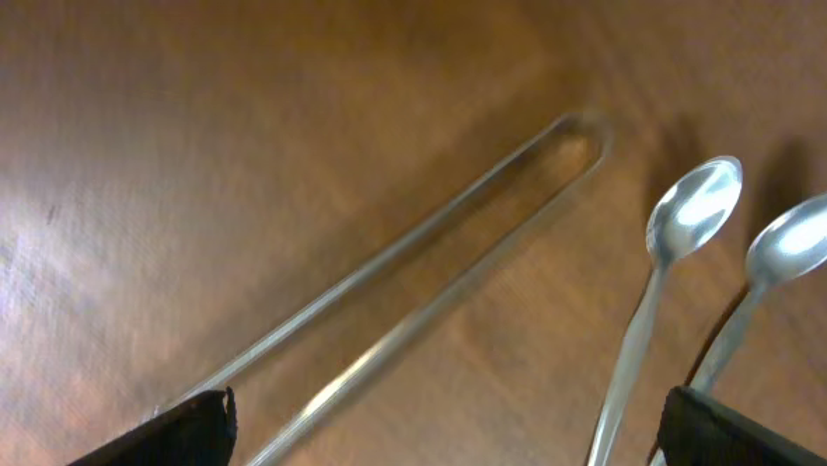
Query: How far to the side of the end effector does the metal handle seen at (637, 337) lie (m)? Reply in plain English.
Result: Should be 0.077 m to the right.
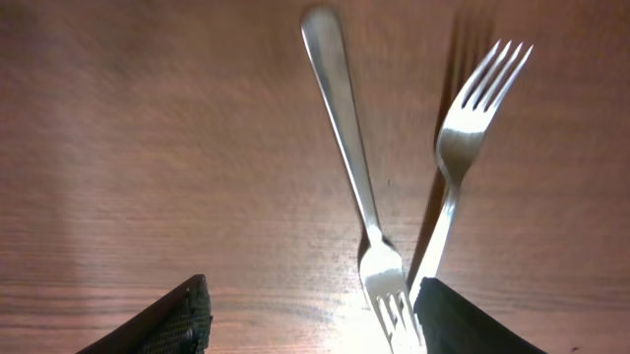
Query: How far to the side of the end effector does the fork seen at (381, 271) lie (m)? Reply in plain English.
Result: Should be 0.041 m to the right.
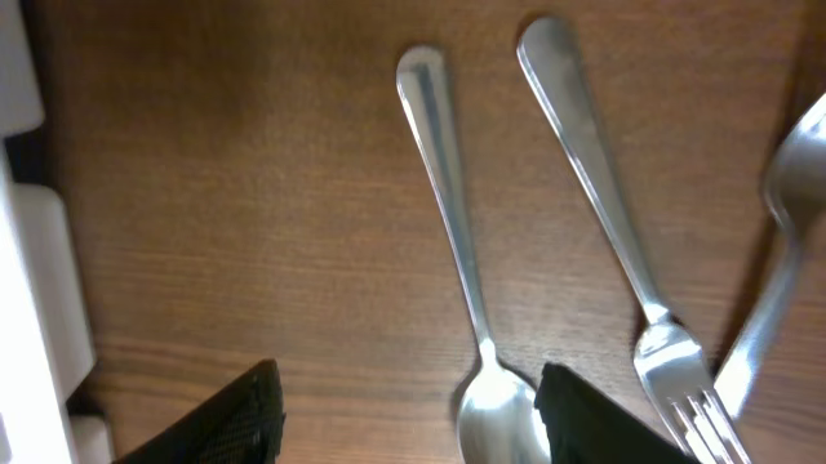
Query: How far to the side of the end effector does the metal utensil seen at (795, 174) lie (m)? Reply in plain English.
Result: Should be 0.142 m to the right.
